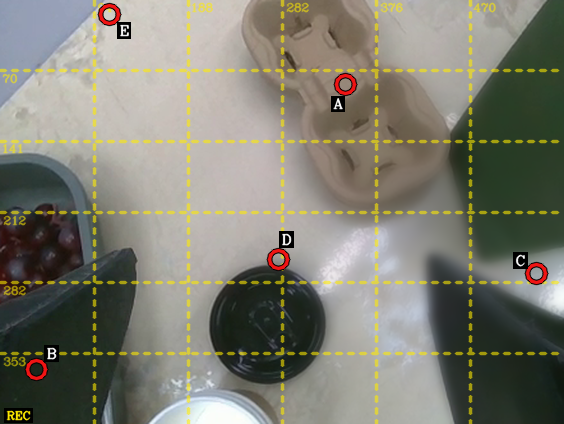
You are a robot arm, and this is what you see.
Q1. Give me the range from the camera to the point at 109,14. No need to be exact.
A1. 504 mm.

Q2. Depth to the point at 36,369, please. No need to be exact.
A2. 96 mm.

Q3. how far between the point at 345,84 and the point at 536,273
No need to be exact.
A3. 224 mm.

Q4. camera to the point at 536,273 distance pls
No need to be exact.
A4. 407 mm.

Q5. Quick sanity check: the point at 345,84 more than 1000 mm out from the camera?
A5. Nope.

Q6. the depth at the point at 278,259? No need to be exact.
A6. 436 mm.

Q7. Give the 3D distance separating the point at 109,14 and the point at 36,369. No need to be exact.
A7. 487 mm.

